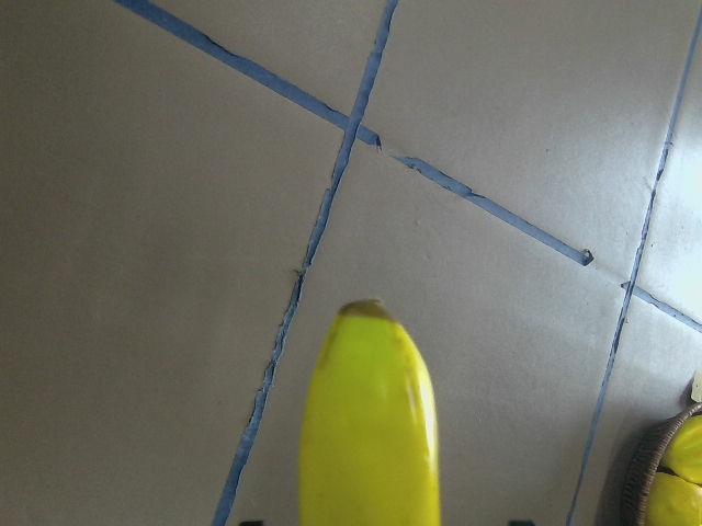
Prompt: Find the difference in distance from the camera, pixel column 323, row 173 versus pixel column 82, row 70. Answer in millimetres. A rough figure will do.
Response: 82 millimetres

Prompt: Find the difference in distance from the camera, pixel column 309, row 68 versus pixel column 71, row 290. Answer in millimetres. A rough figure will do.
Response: 64 millimetres

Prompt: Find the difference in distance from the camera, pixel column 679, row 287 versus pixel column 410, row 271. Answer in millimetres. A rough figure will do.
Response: 232 millimetres

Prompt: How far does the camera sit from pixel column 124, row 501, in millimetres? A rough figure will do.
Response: 297 millimetres

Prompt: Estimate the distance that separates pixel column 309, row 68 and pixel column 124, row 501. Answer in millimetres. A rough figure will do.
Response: 291 millimetres

